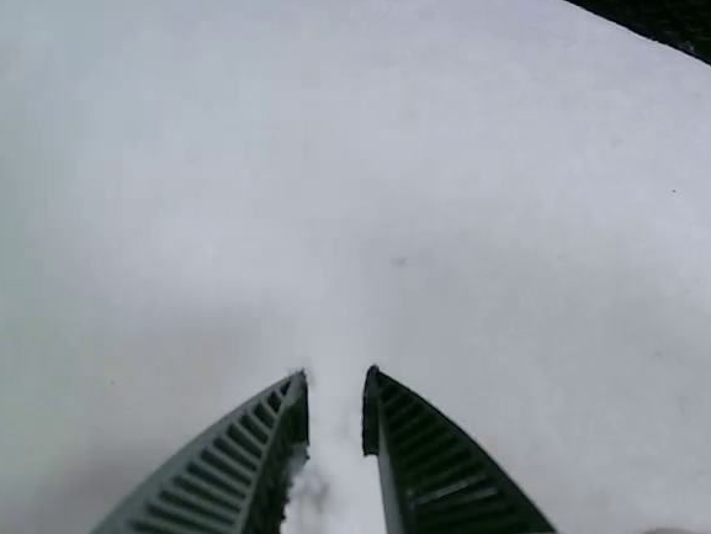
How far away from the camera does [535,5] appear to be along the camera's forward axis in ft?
0.92

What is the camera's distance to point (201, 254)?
0.19 metres

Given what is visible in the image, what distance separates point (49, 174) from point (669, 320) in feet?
0.76

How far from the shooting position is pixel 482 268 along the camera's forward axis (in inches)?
8.21

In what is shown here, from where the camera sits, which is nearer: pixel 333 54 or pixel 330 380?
pixel 330 380

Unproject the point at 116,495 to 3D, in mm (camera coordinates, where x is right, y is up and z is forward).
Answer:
(-67, -64, 153)

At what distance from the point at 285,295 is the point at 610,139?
0.16 m

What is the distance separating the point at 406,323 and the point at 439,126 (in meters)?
0.09

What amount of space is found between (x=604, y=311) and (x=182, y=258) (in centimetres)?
15.4

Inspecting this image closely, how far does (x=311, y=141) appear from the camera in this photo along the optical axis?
22.0cm

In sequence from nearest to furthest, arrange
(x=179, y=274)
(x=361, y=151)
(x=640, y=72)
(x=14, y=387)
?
(x=14, y=387), (x=179, y=274), (x=361, y=151), (x=640, y=72)

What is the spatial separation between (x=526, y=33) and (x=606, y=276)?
127 millimetres

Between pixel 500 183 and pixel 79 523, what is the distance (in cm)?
18.7

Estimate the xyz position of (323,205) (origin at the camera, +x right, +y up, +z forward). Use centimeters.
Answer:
(-1.2, 2.3, 20.8)

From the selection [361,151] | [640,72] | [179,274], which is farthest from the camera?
[640,72]

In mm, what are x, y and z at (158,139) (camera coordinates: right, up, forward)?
(-74, 47, 207)

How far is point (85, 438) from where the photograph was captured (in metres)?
0.16

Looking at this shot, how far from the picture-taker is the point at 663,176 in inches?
9.66

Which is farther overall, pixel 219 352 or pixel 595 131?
pixel 595 131

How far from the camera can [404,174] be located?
221 millimetres

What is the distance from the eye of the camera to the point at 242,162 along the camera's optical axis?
0.21 metres

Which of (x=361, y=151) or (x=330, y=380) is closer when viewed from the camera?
(x=330, y=380)

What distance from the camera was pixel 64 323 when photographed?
0.17 m
